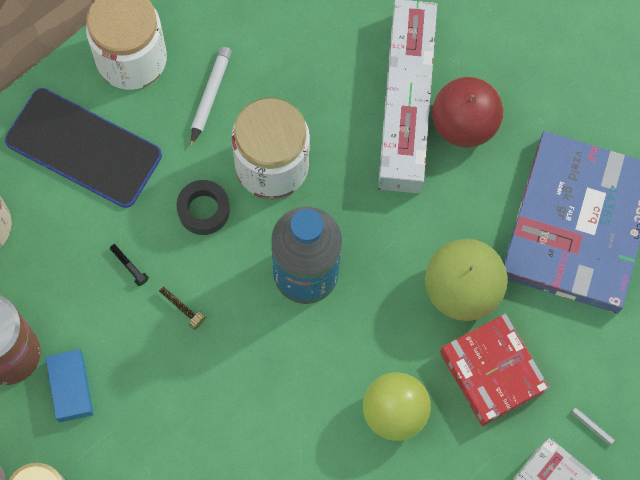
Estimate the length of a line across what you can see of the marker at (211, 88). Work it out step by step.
Real span ≈ 11.6 cm
Endpoints: (191, 145), (226, 47)
Span in the image = √((226 - 191)² + (145 - 47)²) = 104 px
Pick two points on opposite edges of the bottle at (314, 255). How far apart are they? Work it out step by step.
Real span ≈ 6.5 cm
Endpoints: (272, 255), (340, 255)
Span in the image = 340 - 272 = 68 px
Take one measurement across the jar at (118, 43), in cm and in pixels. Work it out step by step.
Real span ≈ 7.3 cm
Endpoints: (91, 49), (162, 35)
Span in the image = √((162 - 91)² + (49 - 35)²) = 72 px
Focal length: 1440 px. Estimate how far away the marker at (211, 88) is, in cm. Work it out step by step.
Distance = focal length · real span / span in the image = 1440 · 11.6 / 104 = 160.6 cm
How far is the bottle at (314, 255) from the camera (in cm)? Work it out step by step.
Distance = focal length · real span / span in the image = 1440 · 6.5 / 68 = 137.6 cm
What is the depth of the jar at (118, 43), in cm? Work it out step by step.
Distance = focal length · real span / span in the image = 1440 · 7.3 / 72 = 146.0 cm
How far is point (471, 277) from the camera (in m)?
1.415
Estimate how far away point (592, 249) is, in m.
1.479
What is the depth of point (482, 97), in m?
1.481
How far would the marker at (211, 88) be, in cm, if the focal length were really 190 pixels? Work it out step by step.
Distance = focal length · real span / span in the image = 190 · 11.6 / 104 = 21.2 cm
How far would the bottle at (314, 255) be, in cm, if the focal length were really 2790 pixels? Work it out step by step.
Distance = focal length · real span / span in the image = 2790 · 6.5 / 68 = 266.7 cm
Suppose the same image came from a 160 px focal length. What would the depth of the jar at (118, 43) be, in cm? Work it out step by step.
Distance = focal length · real span / span in the image = 160 · 7.3 / 72 = 16.2 cm
